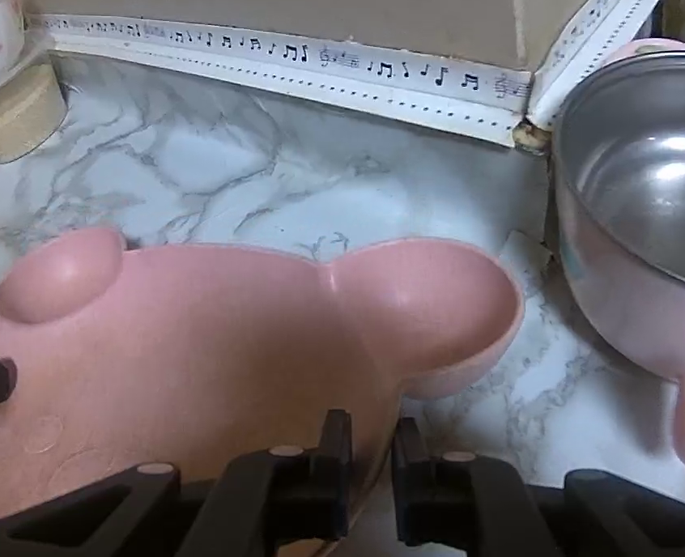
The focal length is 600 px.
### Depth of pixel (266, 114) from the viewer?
312 mm

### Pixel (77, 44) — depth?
406 mm

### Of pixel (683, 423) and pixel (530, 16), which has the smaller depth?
pixel (683, 423)

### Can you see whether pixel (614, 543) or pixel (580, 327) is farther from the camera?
pixel (580, 327)

